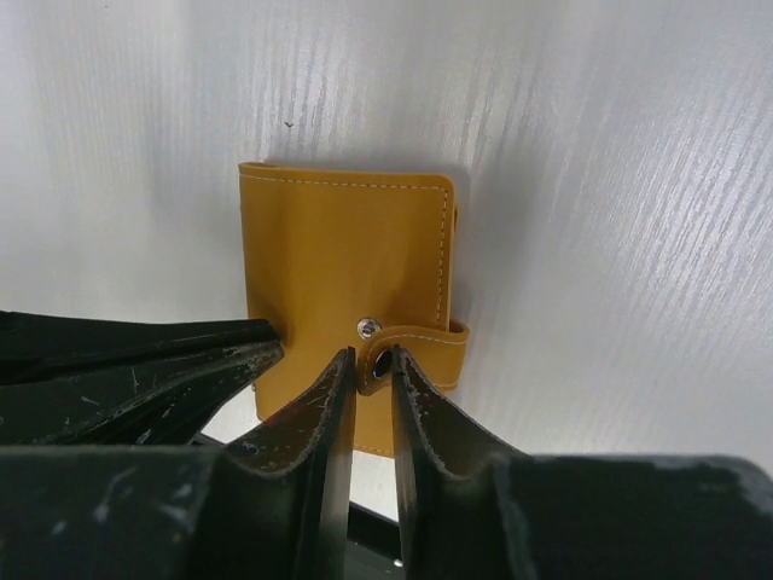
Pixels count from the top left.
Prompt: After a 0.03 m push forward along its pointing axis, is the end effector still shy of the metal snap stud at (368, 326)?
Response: No.

